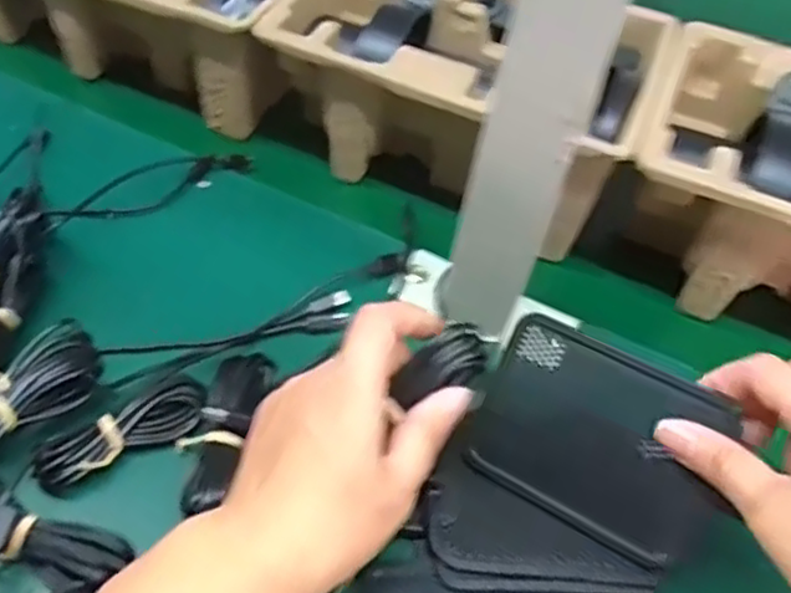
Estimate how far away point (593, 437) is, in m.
0.345
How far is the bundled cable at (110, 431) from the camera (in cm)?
38.8
